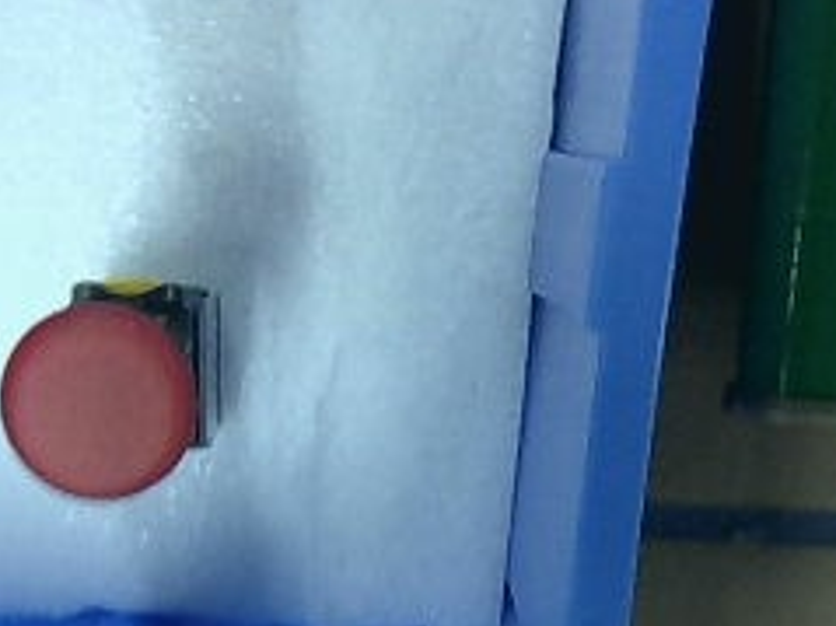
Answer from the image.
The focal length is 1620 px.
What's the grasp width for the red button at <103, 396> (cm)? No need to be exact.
4cm.
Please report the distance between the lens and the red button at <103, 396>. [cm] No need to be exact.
31cm.
